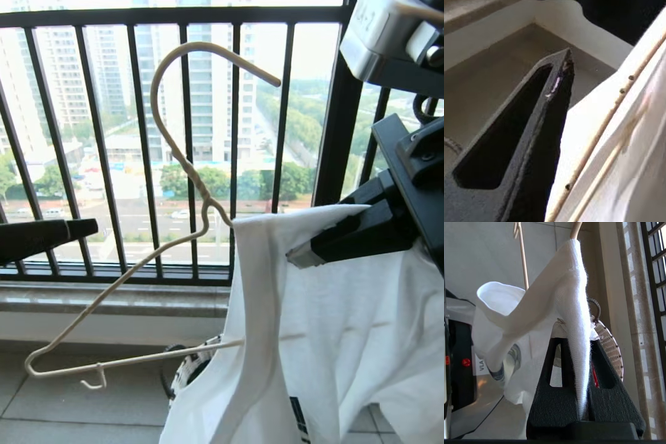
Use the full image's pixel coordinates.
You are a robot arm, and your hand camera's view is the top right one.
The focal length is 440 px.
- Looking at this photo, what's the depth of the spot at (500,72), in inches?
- About 63.0 inches
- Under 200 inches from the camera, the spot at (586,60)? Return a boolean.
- True
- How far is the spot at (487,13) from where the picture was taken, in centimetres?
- About 140.0 centimetres
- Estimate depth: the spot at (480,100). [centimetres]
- About 147.6 centimetres
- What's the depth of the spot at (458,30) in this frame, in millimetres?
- About 1319 millimetres
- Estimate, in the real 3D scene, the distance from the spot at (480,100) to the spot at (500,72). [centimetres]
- About 16.3 centimetres
